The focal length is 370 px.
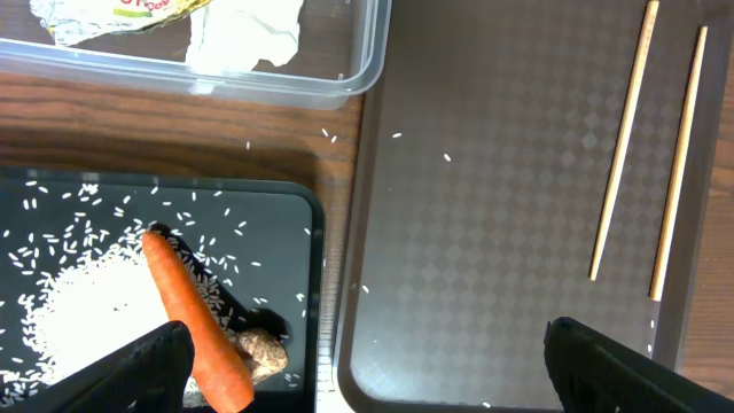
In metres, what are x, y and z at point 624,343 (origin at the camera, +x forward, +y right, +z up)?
(0.329, 0.227, -0.122)

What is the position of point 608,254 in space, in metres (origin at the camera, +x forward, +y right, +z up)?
(0.323, 0.208, -0.041)

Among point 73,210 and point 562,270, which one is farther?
point 562,270

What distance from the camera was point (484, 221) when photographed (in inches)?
12.09

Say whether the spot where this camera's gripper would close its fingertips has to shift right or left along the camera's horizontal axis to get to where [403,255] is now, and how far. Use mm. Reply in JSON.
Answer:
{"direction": "right", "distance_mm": 28}

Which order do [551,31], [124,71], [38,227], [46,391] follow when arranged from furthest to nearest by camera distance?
[551,31]
[38,227]
[124,71]
[46,391]

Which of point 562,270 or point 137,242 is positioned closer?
point 137,242

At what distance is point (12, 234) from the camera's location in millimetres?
263

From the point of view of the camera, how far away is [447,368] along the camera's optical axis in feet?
1.014

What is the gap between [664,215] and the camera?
0.328 metres

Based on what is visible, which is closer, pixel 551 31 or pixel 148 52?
pixel 148 52

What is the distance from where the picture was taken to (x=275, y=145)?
0.286m

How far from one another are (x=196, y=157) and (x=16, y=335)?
0.181 meters

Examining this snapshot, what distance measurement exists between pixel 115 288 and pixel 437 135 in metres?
0.270

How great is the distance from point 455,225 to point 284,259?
0.139 meters

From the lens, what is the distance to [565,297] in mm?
320

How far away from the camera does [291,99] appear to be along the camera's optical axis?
0.277m

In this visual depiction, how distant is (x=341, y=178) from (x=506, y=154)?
0.137m

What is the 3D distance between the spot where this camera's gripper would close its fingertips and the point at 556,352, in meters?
0.047

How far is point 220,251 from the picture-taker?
28.2 cm

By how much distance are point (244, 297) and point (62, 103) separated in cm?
19.2

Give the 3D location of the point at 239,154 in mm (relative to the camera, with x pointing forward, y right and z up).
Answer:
(283, -99, 40)

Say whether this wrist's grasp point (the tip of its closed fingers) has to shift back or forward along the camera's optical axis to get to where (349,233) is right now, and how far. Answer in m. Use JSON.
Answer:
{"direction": "forward", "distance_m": 0.200}

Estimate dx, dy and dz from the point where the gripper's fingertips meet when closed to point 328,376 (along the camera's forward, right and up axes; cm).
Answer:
(20.4, -3.2, -10.3)

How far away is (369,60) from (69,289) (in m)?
0.269

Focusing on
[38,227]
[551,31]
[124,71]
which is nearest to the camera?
[124,71]

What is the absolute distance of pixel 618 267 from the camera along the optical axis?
32.4 cm
